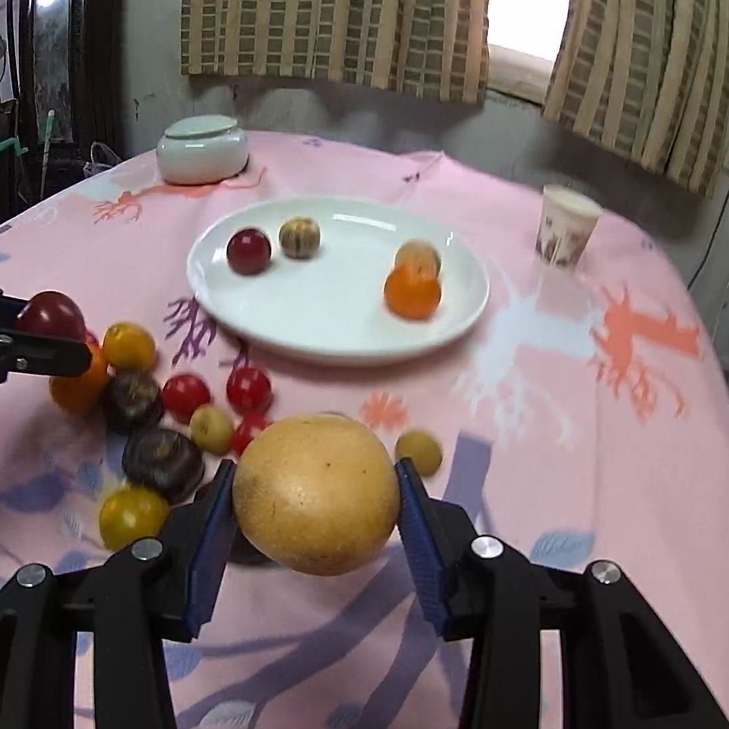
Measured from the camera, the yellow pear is 4 inches away.
